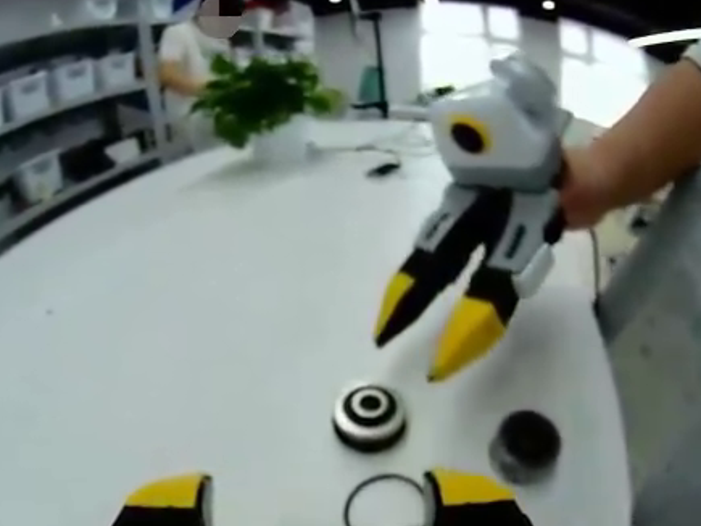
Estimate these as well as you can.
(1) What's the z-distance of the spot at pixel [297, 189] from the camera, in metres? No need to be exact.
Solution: Close to 0.62 metres.
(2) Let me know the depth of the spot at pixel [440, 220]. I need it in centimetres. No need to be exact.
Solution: Around 23 centimetres.
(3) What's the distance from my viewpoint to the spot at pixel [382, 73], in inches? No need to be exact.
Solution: Maybe 73 inches.
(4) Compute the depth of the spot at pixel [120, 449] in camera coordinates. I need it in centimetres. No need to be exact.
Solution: Looks like 16 centimetres.
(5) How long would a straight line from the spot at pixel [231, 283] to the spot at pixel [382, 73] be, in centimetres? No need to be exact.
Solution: Close to 196 centimetres.
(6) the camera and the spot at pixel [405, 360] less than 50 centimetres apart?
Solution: yes
